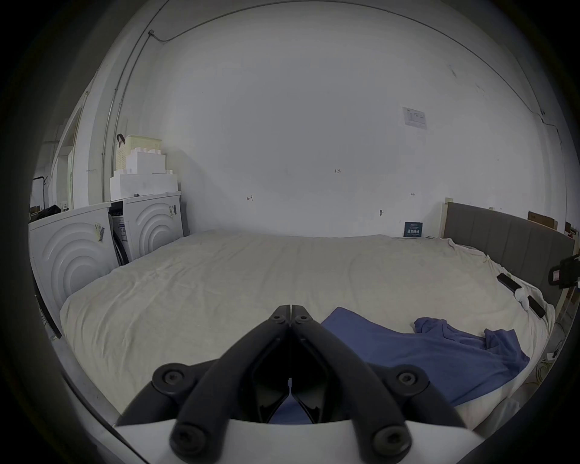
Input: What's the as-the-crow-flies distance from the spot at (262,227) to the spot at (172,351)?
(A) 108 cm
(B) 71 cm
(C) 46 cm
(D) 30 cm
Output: A
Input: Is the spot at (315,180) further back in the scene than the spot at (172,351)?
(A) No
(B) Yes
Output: B
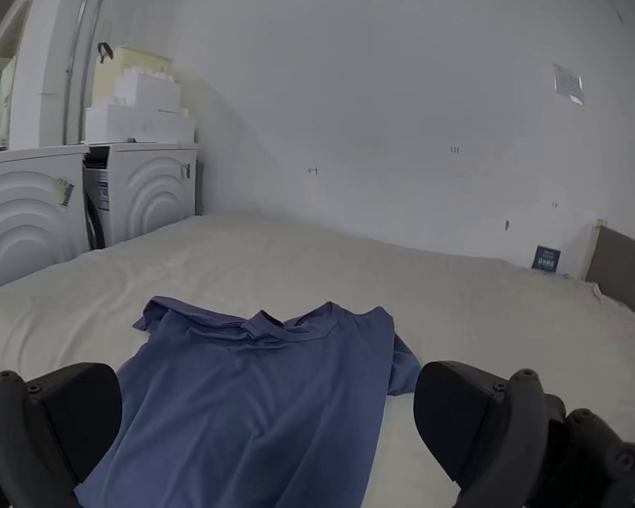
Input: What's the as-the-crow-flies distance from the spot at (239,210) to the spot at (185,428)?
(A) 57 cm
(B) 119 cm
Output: B
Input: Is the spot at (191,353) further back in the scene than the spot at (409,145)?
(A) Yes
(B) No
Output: B
